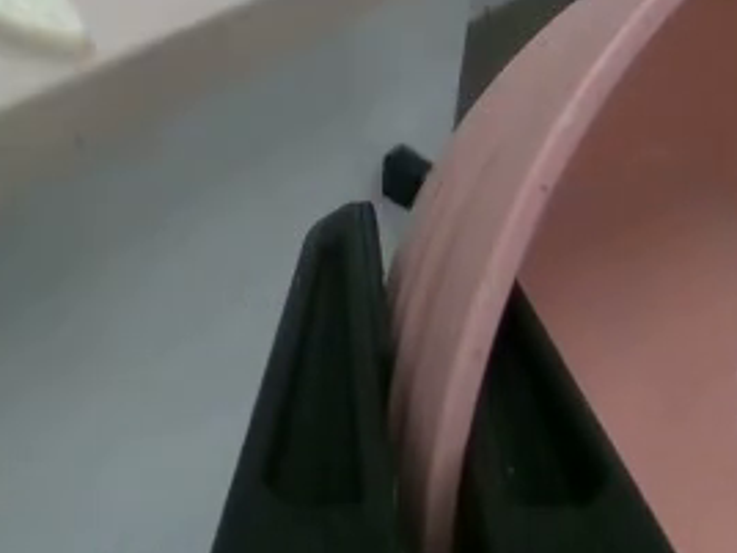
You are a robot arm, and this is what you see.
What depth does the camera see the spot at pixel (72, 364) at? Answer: Its depth is about 27.3 centimetres.
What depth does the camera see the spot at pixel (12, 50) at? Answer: Its depth is about 21.8 centimetres.
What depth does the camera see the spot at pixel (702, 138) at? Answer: Its depth is about 14.2 centimetres.
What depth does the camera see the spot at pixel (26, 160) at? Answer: Its depth is about 20.7 centimetres.
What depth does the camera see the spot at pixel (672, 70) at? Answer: Its depth is about 13.1 centimetres.
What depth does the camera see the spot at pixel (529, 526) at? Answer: Its depth is about 7.6 centimetres.
